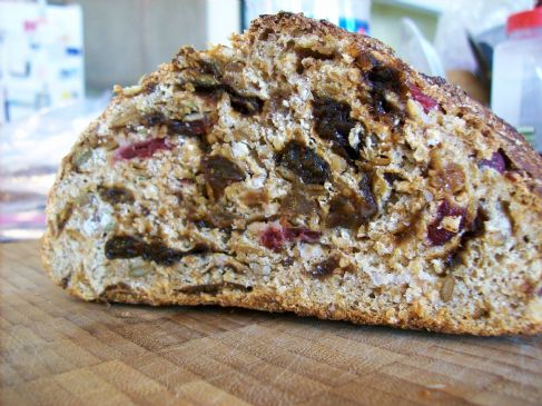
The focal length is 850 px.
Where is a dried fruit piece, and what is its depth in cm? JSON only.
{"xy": [147, 250], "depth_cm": 19.9}
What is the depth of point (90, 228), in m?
0.200
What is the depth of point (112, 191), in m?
0.198
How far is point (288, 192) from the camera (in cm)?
18.6
